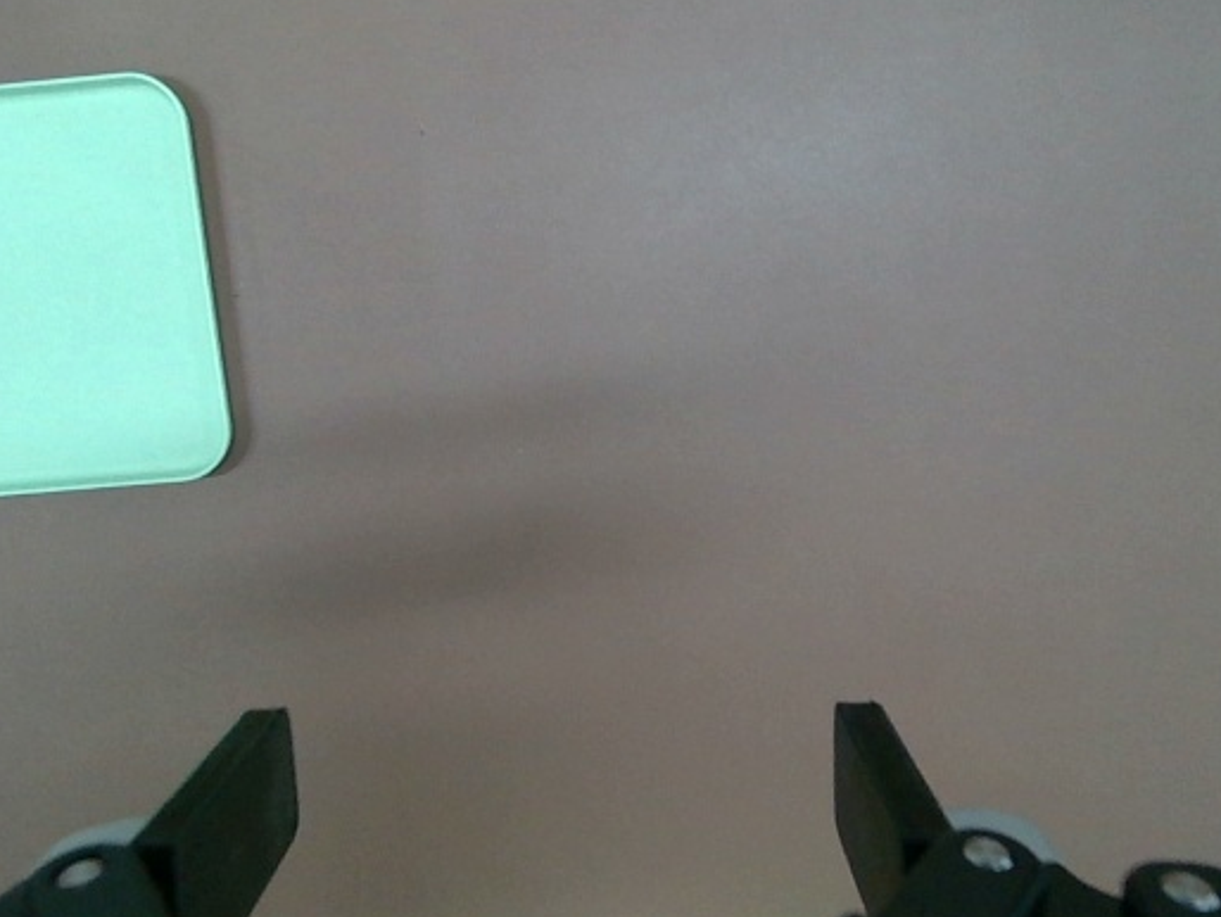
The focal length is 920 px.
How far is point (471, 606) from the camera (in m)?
0.630
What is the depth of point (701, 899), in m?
0.655
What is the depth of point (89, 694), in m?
0.644
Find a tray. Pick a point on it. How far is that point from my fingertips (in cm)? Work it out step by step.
Where the fingertips would meet: at (565, 718), depth ≈ 16.4 cm
Tray: at (41, 355), depth ≈ 60.9 cm
Forward = object depth - fingertip depth = 60.9 - 16.4 = 44.5 cm
Right of the fingertips ≈ -38.0 cm
Down from the fingertips ≈ -7.9 cm
Distance = sqrt(forward^2 + right^2 + down^2) = sqrt(44.5^2 + (-38.0)^2 + (-7.9)^2) = 59.0 cm
